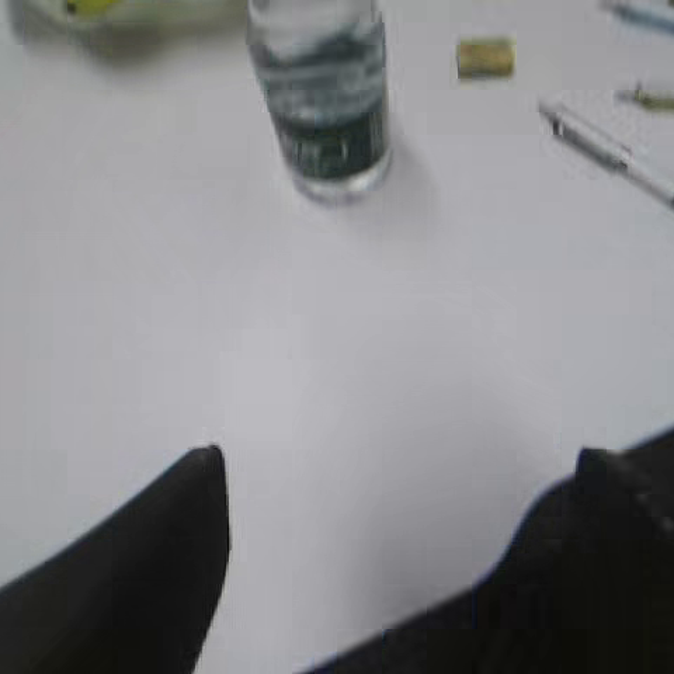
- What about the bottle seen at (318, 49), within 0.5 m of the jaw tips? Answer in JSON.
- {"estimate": true}
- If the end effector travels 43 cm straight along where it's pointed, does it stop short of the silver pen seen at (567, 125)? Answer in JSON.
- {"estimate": false}
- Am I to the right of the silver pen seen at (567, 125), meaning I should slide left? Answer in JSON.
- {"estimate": false}
